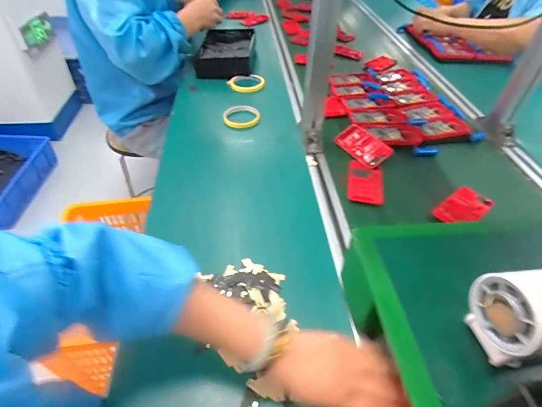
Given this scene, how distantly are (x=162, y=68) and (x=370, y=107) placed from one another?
56.8 centimetres

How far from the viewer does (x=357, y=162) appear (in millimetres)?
660

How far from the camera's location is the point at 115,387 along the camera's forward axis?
14.74 inches

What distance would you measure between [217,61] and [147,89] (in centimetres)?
22.8

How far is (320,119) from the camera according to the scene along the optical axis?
67.2 cm

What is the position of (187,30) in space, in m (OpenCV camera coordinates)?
(-0.231, -0.474, 0.898)

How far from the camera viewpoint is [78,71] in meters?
2.071

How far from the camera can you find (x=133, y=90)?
0.968m

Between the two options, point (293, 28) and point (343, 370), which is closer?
point (343, 370)

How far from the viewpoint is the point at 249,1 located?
1511mm

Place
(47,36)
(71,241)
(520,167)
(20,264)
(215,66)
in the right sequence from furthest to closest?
(47,36) > (215,66) > (520,167) > (71,241) > (20,264)

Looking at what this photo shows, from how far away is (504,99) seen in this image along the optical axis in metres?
0.695

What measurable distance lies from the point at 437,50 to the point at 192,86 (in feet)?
2.636

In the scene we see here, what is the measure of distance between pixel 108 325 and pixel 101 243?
81 mm

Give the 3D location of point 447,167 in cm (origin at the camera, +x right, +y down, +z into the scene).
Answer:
(43.4, -8.9, 80.3)

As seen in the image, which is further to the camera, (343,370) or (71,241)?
(343,370)

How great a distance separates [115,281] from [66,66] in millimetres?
2423

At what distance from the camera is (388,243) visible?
39.2cm

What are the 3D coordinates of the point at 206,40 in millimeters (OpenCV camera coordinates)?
(-193, -490, 984)

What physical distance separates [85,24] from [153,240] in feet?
2.651

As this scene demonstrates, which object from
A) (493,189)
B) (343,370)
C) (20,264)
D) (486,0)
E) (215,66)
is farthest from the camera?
(486,0)

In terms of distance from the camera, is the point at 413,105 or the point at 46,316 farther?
the point at 413,105

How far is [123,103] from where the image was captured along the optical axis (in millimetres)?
1019
